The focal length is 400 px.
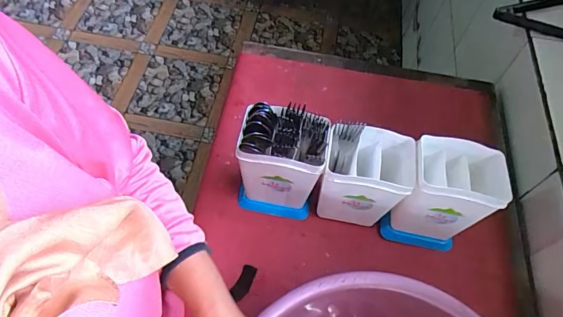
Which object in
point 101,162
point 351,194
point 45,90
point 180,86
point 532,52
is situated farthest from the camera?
point 180,86

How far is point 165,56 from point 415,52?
1.122 m

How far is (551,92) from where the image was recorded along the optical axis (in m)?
0.717

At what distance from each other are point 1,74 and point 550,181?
0.752 meters

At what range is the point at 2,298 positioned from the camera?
0.160 m

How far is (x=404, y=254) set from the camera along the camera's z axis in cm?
65.4

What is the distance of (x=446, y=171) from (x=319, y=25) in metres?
1.434

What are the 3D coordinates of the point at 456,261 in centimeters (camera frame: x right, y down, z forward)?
(28.7, 16.8, 65.2)

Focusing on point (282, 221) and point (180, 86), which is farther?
point (180, 86)

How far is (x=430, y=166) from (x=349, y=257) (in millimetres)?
193

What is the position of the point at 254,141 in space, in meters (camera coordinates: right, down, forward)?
(-0.036, -0.022, 0.529)

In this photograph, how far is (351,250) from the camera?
651 mm

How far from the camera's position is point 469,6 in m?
1.532

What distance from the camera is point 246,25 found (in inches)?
74.49

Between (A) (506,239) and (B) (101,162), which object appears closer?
(B) (101,162)

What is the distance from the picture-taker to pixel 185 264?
13.99 inches

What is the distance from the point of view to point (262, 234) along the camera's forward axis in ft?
2.172

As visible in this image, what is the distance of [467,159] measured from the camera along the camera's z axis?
0.590m

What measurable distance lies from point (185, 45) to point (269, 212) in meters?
1.340

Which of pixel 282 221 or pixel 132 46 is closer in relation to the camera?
pixel 282 221

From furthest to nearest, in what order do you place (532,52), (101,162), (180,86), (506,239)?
(180,86) → (532,52) → (506,239) → (101,162)

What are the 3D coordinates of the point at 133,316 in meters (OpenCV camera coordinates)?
(-0.101, 0.108, 0.273)

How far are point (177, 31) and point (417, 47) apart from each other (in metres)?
1.095
